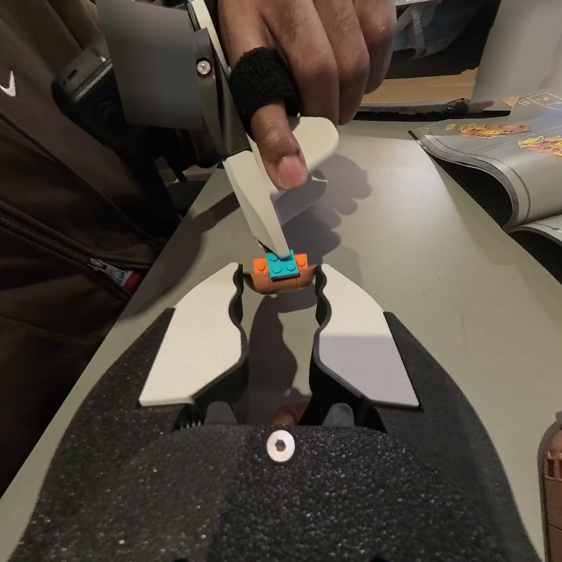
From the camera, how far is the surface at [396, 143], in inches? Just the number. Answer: 10.6
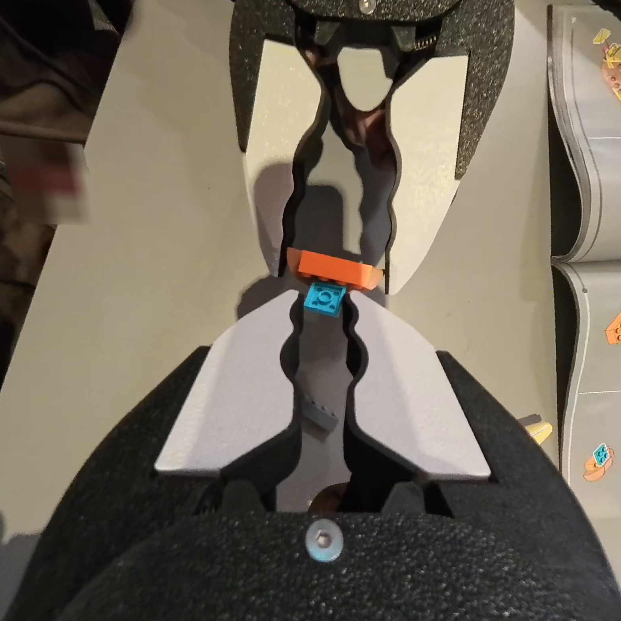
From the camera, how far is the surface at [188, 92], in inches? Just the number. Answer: 8.7
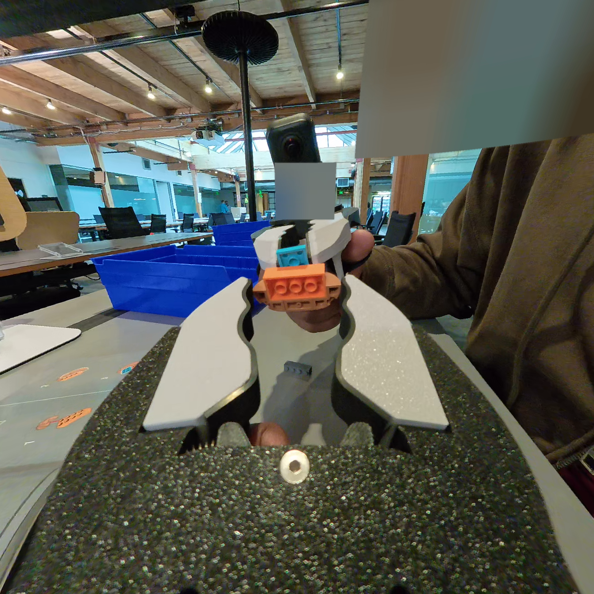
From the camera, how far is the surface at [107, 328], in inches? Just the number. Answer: 16.3
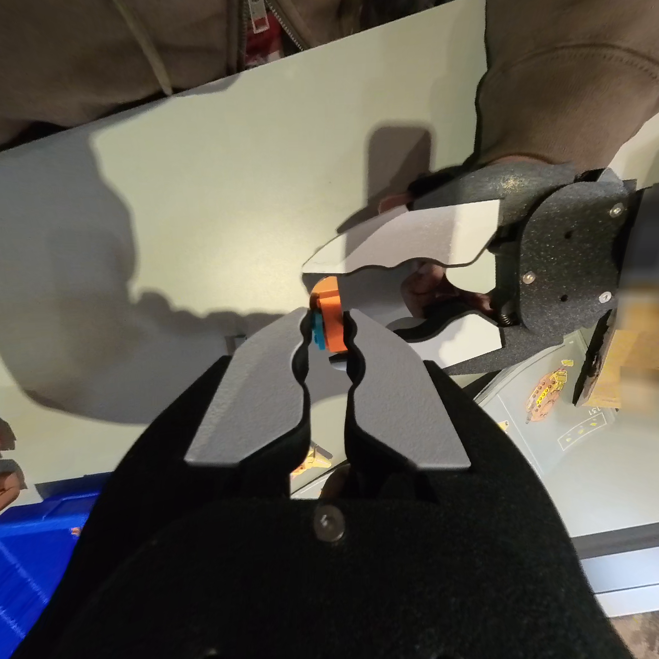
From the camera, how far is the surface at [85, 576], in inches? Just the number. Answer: 1.8
